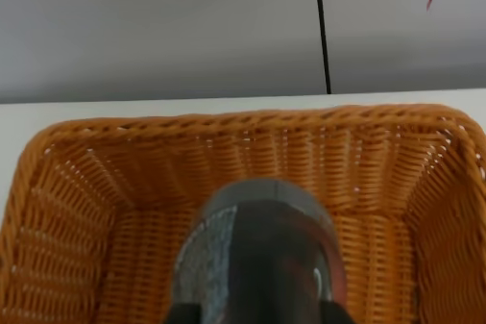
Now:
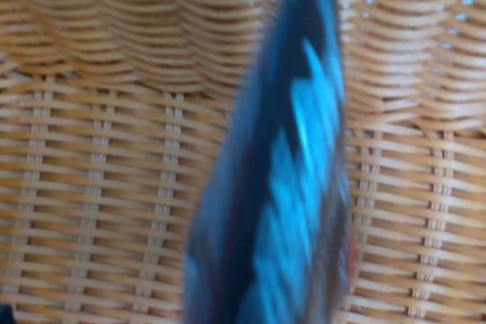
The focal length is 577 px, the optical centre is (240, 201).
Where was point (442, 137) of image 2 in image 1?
[335, 215]
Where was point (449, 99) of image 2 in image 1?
[332, 195]
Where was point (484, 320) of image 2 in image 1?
[367, 296]
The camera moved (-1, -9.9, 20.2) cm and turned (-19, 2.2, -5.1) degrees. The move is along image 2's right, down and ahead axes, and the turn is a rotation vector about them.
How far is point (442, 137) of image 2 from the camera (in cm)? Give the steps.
Match in image 1: (335, 215)
Lens distortion: small
Without the rotation = (335, 215) rotated by (19, -2.2, 5.1) degrees = (323, 27)
Parallax in x = 323 - 442 = -119 px
Pixels from centre = 323 - 240 = 83 px
Depth = (focal length · move right - pixels from centre · move ahead) / parallax = (577 · (-1) - 83 · 20.2) / (-119) = (-577 - 1676.6) / (-119) = -2253.6 / (-119) = 18.9 cm
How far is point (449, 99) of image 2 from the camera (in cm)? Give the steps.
Match in image 1: (332, 195)
Lens distortion: small
Without the rotation = (332, 195) rotated by (19, -2.2, 5.1) degrees = (323, 4)
Parallax in x = 323 - 449 = -126 px
Pixels from centre = 323 - 240 = 83 px
Depth = (focal length · move right - pixels from centre · move ahead) / parallax = (577 · (-1) - 83 · 20.2) / (-126) = (-577 - 1676.6) / (-126) = -2253.6 / (-126) = 17.9 cm
